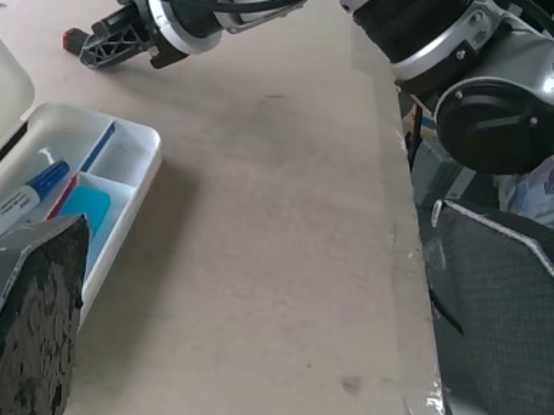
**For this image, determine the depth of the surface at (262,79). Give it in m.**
Its depth is about 0.474 m.

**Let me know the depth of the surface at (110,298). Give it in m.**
The depth is 0.271 m.

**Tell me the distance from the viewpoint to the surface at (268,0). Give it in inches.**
It's about 12.3 in away.

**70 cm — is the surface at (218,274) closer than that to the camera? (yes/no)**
yes

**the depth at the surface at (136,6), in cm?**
The surface at (136,6) sits about 36.5 cm away.

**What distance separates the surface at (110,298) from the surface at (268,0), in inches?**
It's about 7.1 in.

